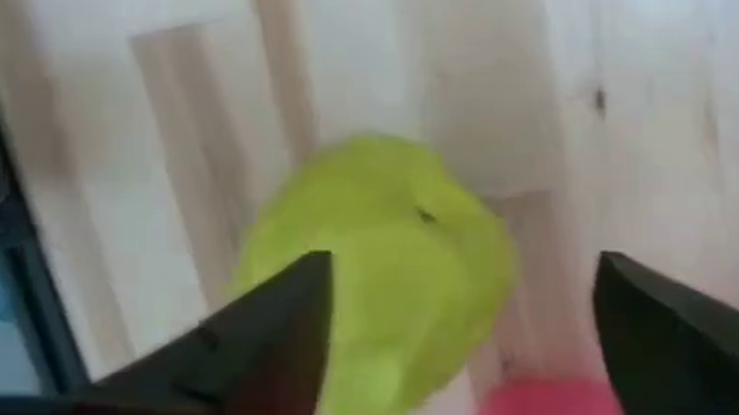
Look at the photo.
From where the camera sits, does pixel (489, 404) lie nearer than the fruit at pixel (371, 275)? No.
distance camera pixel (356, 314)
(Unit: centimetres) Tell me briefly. In camera coordinates, pixel (356, 314) has a depth of 14.2 cm.
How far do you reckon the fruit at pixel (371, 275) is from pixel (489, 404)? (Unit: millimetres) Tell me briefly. The segment joining the fruit at pixel (371, 275) and pixel (489, 404) has a length of 97 mm.
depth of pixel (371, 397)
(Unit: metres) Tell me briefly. From where the picture was taken, pixel (371, 397) is about 0.148 m away.
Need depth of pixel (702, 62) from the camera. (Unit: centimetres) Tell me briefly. The z-distance from the camera to pixel (702, 62) is 17.2 cm.
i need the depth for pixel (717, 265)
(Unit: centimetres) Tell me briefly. The estimated depth of pixel (717, 265) from the camera is 18.8 cm.
